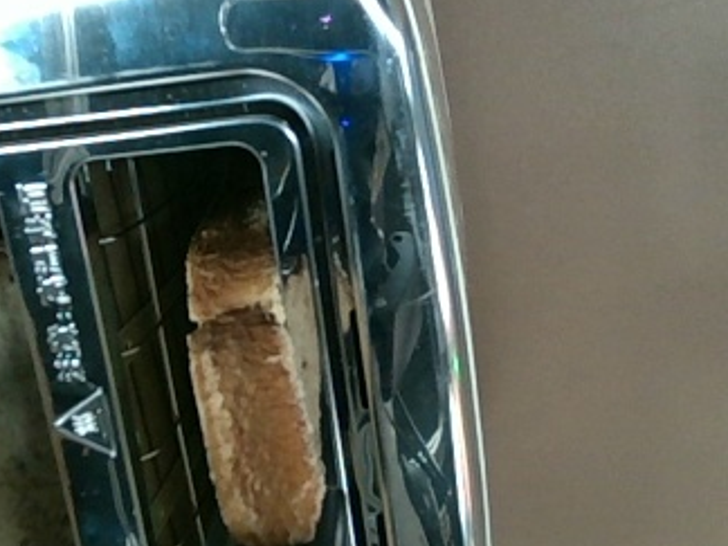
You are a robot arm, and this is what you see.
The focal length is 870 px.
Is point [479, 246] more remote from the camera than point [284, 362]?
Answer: yes
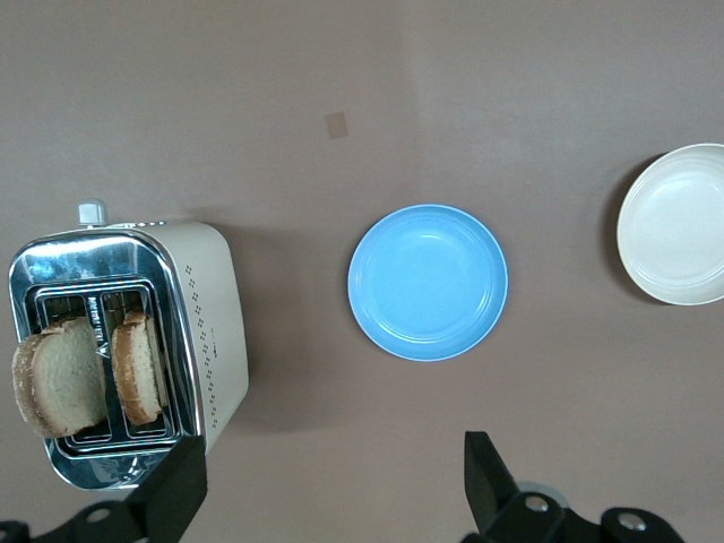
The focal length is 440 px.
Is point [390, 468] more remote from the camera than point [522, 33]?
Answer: yes
